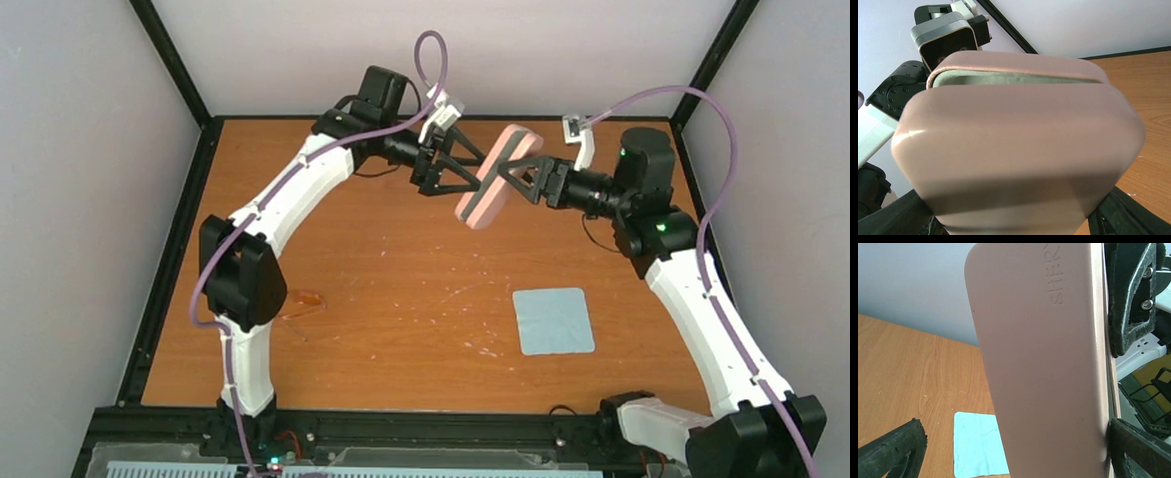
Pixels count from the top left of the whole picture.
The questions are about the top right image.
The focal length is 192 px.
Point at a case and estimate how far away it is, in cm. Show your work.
Pixel: (1020, 137)
Edges: (892, 142), (1143, 142)
Size in the image = 1143 - 892 = 251 px
Actual size ~ 6.6 cm
Distance = focal length * actual size / size in the image = 192 * 6.6 / 251 = 5.0 cm
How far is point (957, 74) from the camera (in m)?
0.060
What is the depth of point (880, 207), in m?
0.350
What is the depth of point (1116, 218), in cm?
6.5
